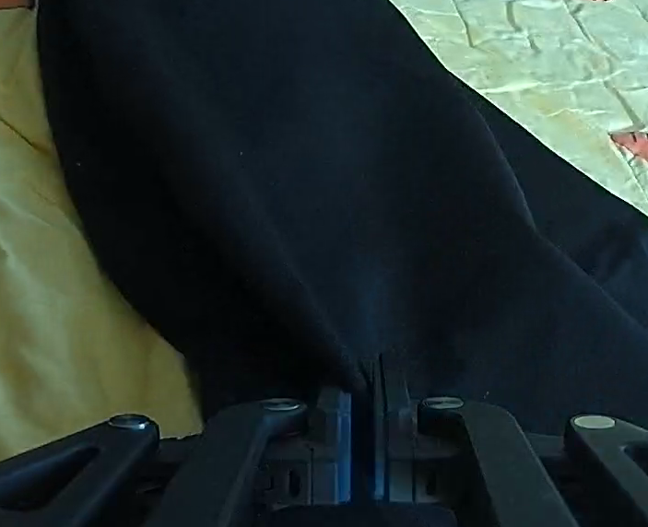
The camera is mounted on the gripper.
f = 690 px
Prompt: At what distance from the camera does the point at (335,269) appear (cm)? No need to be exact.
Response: 18

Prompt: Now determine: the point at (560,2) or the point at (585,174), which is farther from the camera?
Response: point at (560,2)

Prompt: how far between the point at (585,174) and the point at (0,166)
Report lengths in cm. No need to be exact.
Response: 27

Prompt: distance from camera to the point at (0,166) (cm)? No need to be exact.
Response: 20

